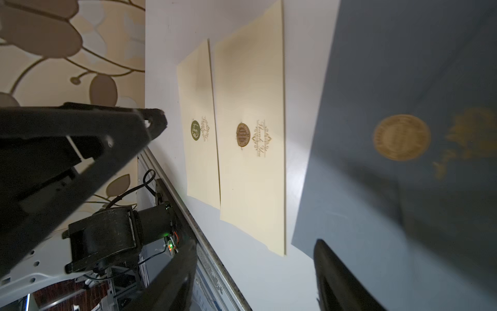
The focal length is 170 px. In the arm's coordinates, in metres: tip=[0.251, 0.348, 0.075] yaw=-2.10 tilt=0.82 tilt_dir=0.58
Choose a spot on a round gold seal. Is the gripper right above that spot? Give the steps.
Round gold seal: pixel (401, 137)
Spot straight below the gripper: (314, 208)
Error right in the image ≈ 0.052 m
Error up in the image ≈ 0.058 m
Image right, in the arm's axes = (cos(yaw), sin(yaw)) = (cos(-2.10), sin(-2.10)) = (-0.505, -0.863)
Image up, in the arm's axes = (-sin(yaw), cos(yaw)) = (0.863, -0.505)
Move = error right * image right + error up * image up = 0.052 * (-0.505, -0.863) + 0.058 * (0.863, -0.505) = (0.024, -0.074) m
Goal = tip + move = (0.251, 0.348) + (0.024, -0.074) = (0.275, 0.274) m
Length of the move = sqrt(0.024^2 + (-0.074)^2) = 0.078 m
Lined up (within 0.02 m)? 0.078 >= 0.02, so no
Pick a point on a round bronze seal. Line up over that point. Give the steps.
Round bronze seal: pixel (242, 130)
Spot straight below the gripper: (314, 208)
Error right in the image ≈ -0.091 m
Error up in the image ≈ 0.060 m
Image right, in the arm's axes = (cos(yaw), sin(yaw)) = (cos(-2.10), sin(-2.10)) = (-0.505, -0.863)
Image up, in the arm's axes = (-sin(yaw), cos(yaw)) = (0.863, -0.505)
Move = error right * image right + error up * image up = -0.091 * (-0.505, -0.863) + 0.060 * (0.863, -0.505) = (0.098, 0.048) m
Goal = tip + move = (0.251, 0.348) + (0.098, 0.048) = (0.349, 0.396) m
Length of the move = sqrt(0.098^2 + 0.048^2) = 0.109 m
Already lined up (within 0.02 m)? 0.109 >= 0.02, so no
